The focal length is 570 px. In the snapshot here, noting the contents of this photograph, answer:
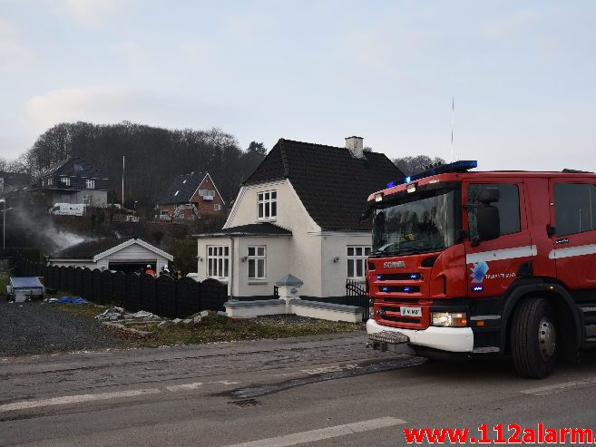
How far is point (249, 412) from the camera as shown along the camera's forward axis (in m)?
6.69

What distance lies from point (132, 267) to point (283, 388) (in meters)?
30.0

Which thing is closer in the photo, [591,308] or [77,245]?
[591,308]

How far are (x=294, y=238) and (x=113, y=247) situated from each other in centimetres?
1338

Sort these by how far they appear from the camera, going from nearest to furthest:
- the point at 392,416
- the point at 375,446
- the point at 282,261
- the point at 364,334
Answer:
the point at 375,446
the point at 392,416
the point at 364,334
the point at 282,261

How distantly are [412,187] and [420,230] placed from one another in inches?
27.4

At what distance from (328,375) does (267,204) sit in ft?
69.0

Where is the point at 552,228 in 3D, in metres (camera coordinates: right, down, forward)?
(3.72, 0.08, 8.38)

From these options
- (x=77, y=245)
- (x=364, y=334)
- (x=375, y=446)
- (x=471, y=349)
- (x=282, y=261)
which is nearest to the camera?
(x=375, y=446)

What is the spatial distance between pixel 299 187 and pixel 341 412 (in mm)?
21111

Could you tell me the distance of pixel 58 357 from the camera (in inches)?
445

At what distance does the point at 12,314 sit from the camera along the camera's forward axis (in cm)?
2119

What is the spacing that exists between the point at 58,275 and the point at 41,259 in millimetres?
20366

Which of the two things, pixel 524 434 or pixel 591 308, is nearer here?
pixel 524 434

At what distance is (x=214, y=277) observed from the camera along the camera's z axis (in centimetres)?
2720

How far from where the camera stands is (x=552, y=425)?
590 centimetres

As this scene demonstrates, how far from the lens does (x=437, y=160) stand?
987cm

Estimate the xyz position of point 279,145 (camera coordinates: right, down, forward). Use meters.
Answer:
(-0.92, -3.96, 29.14)

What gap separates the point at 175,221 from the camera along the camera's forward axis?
68.0 m

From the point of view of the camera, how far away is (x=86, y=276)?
2934cm

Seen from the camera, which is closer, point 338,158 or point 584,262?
point 584,262

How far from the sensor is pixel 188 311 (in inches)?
797

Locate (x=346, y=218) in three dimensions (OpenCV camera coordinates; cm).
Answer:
(227, -21, 2664)
